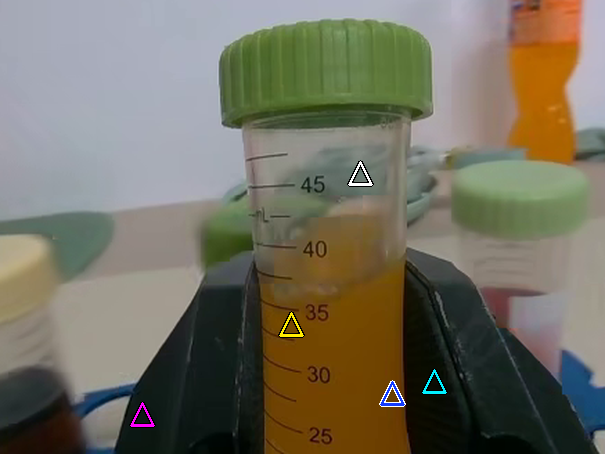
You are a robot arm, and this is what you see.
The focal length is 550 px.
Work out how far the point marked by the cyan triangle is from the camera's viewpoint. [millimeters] 72 mm
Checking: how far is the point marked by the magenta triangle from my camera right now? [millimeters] 62 mm
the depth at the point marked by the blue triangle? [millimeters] 87 mm
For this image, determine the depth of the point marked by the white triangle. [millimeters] 81 mm
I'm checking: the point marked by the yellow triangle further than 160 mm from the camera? nope
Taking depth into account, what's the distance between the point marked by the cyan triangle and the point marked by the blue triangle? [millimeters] 17 mm
